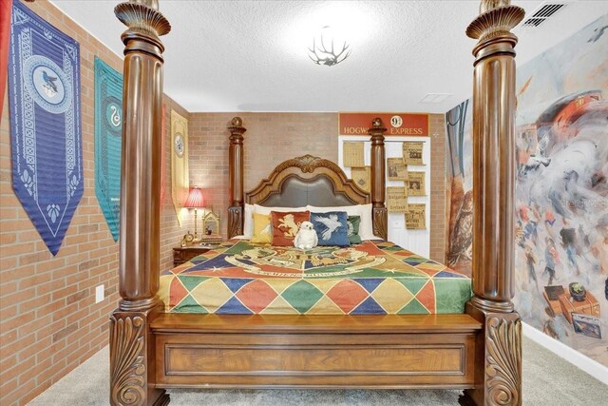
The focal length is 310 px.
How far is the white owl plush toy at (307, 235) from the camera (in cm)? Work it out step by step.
Edge pixels: (305, 220), (305, 249)
Real size ~ 29.0 cm
Size in the image = 249 - 220 = 29 px
Depth = focal length * real size / size in the image = 310 * 29.0 / 29 = 310.0 cm
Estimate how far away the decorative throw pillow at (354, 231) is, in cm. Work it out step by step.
Edge pixels: (353, 215), (355, 244)
Real size ~ 33.2 cm
Size in the image = sqrt((355 - 353)**2 + (244 - 215)**2) = 29 px
Depth = focal length * real size / size in the image = 310 * 33.2 / 29 = 354.9 cm
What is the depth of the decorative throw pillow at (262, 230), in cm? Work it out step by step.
Edge pixels: (261, 213), (261, 243)
Real size ~ 33.4 cm
Size in the image = 243 - 213 = 30 px
Depth = focal length * real size / size in the image = 310 * 33.4 / 30 = 345.1 cm
